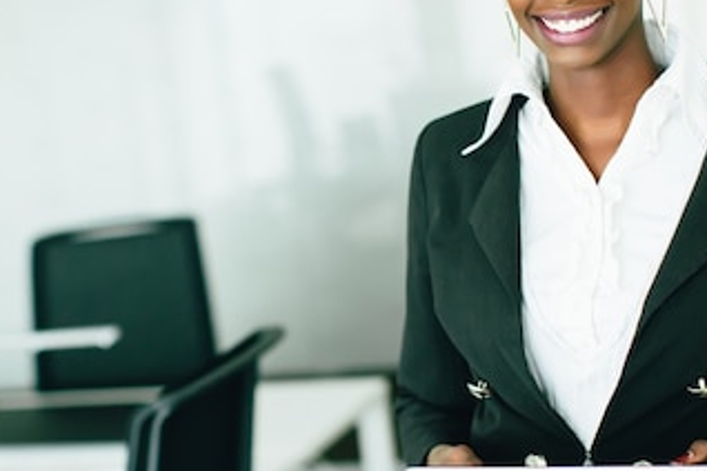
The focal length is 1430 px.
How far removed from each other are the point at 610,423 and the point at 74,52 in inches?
159

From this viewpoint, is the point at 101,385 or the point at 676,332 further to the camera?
the point at 101,385

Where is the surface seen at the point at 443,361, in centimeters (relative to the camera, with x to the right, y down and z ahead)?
(9, 12, 139)

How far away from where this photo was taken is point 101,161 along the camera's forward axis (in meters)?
5.05

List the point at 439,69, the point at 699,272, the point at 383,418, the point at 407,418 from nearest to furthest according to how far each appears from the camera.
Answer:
1. the point at 699,272
2. the point at 407,418
3. the point at 383,418
4. the point at 439,69

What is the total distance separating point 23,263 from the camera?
5178mm

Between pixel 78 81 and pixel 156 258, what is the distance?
1.88 metres

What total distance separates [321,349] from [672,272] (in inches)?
147

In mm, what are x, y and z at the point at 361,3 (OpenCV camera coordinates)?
(24, -755, 4669)

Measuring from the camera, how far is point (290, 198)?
4.89 metres

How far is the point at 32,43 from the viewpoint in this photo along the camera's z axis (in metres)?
5.02

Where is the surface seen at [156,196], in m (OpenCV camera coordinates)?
(-0.69, -0.14, 5.02)

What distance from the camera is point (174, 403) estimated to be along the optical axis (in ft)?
6.20

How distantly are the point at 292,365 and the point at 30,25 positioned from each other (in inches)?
59.7

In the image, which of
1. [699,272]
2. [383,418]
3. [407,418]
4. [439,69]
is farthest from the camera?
[439,69]

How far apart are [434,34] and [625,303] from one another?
136 inches

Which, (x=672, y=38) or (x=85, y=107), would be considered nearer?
(x=672, y=38)

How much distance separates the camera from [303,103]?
15.8 ft

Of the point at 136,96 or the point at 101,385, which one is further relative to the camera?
the point at 136,96

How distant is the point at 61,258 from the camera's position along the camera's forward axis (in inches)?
132

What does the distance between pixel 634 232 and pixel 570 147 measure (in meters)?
0.10

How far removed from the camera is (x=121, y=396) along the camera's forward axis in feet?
10.6

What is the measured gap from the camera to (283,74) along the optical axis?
15.8 ft
